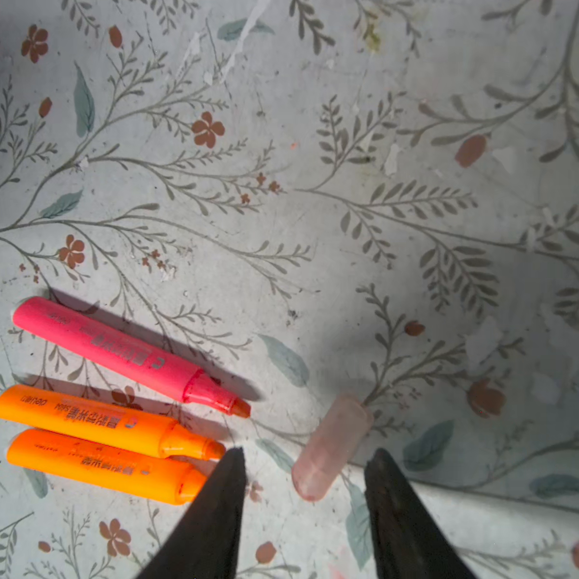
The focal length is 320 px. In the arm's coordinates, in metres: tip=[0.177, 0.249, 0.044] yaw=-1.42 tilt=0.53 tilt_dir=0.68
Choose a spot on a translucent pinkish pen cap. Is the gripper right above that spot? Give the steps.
Translucent pinkish pen cap: at (338, 435)
Where the gripper would land: (324, 426)
Error right in the picture ≈ 0.006 m
Error up in the picture ≈ -0.002 m
Picture right, in the arm's axes = (cos(yaw), sin(yaw)) = (cos(-1.42), sin(-1.42)) = (0.150, -0.989)
Picture up, in the arm's axes = (-sin(yaw), cos(yaw)) = (0.989, 0.150)
Move = error right × picture right + error up × picture up = 0.006 × (0.150, -0.989) + (-0.002) × (0.989, 0.150) = (-0.001, -0.006) m
Goal = tip + move = (0.177, 0.249) + (-0.001, -0.006) = (0.176, 0.243) m
Length of the move = √((-0.001)² + (-0.006)²) = 0.006 m
Lined up (within 0.02 m)? 0.006 < 0.02, so yes
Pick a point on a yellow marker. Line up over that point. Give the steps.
Yellow marker: at (145, 433)
Where the gripper would land: (324, 426)
Error right in the picture ≈ -0.075 m
Error up in the picture ≈ -0.009 m
Picture right, in the arm's axes = (cos(yaw), sin(yaw)) = (cos(-1.42), sin(-1.42)) = (0.150, -0.989)
Picture up, in the arm's axes = (-sin(yaw), cos(yaw)) = (0.989, 0.150)
Move = error right × picture right + error up × picture up = -0.075 × (0.150, -0.989) + (-0.009) × (0.989, 0.150) = (-0.020, 0.073) m
Goal = tip + move = (0.177, 0.249) + (-0.020, 0.073) = (0.157, 0.322) m
Length of the move = √((-0.020)² + 0.073²) = 0.076 m
Lined up before moving (within 0.02 m)? 0.076 ≥ 0.02, so no
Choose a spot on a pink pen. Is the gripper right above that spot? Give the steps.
Pink pen: at (119, 352)
Where the gripper would land: (324, 426)
Error right in the picture ≈ -0.086 m
Error up in the picture ≈ 0.022 m
Picture right, in the arm's axes = (cos(yaw), sin(yaw)) = (cos(-1.42), sin(-1.42)) = (0.150, -0.989)
Picture up, in the arm's axes = (-sin(yaw), cos(yaw)) = (0.989, 0.150)
Move = error right × picture right + error up × picture up = -0.086 × (0.150, -0.989) + 0.022 × (0.989, 0.150) = (0.009, 0.088) m
Goal = tip + move = (0.177, 0.249) + (0.009, 0.088) = (0.186, 0.337) m
Length of the move = √(0.009² + 0.088²) = 0.088 m
Lined up (within 0.02 m)? 0.088 ≥ 0.02, so no
